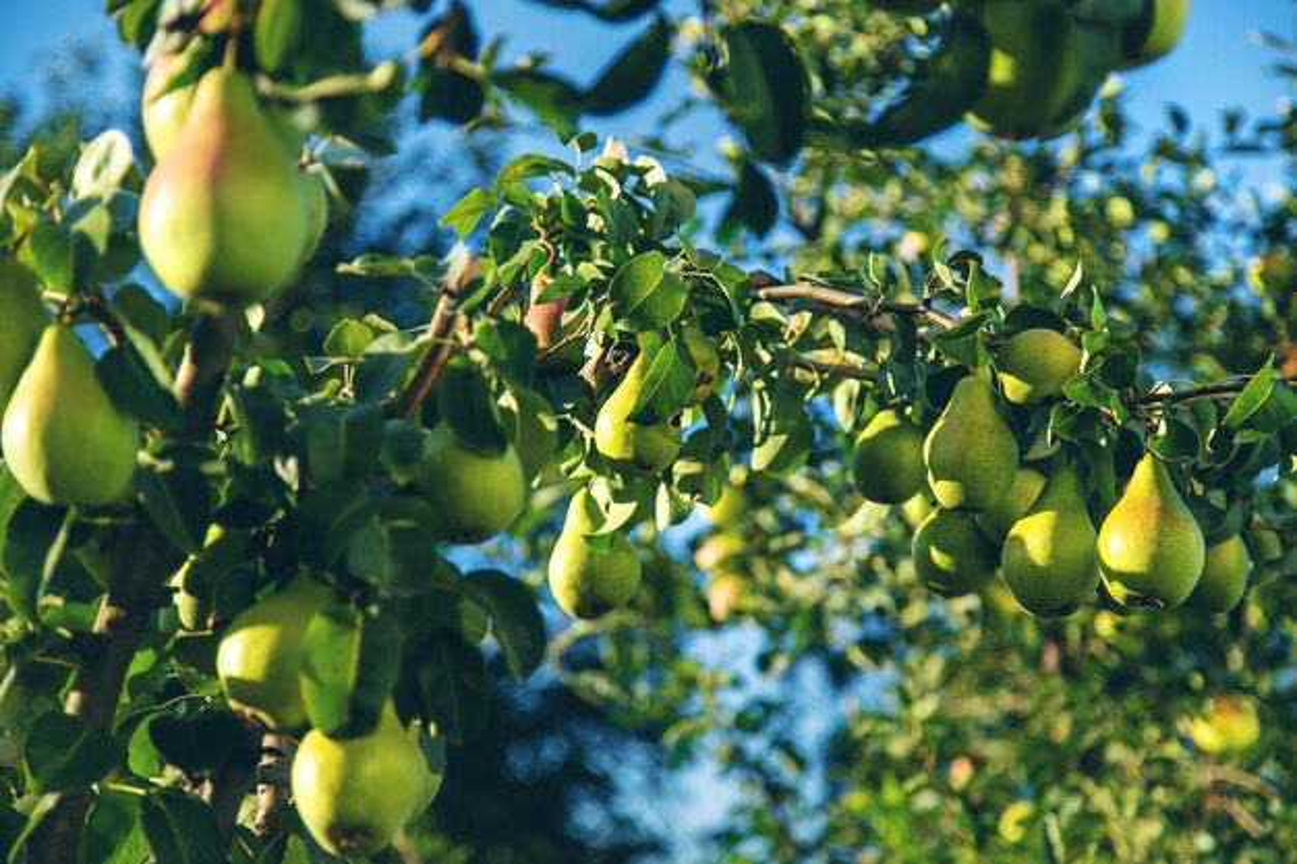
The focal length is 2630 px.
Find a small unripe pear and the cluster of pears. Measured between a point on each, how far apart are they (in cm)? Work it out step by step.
Small unripe pear: pixel (1150, 541), depth ≈ 149.0 cm
Cluster of pears: pixel (1039, 502), depth ≈ 154.5 cm
Difference across the image ≈ 5.9 cm
Depth difference = 154.5 - 149.0 = 5.5 cm
Total distance = √(difference across the image² + depth difference²) = √(5.9² + 5.5²) = 8.1 cm
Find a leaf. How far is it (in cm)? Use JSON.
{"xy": [765, 88], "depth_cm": 114.0}
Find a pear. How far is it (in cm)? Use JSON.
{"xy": [224, 202], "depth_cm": 115.8}
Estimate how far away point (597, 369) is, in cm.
159.0
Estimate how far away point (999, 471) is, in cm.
150.4
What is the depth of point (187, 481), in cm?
125.1
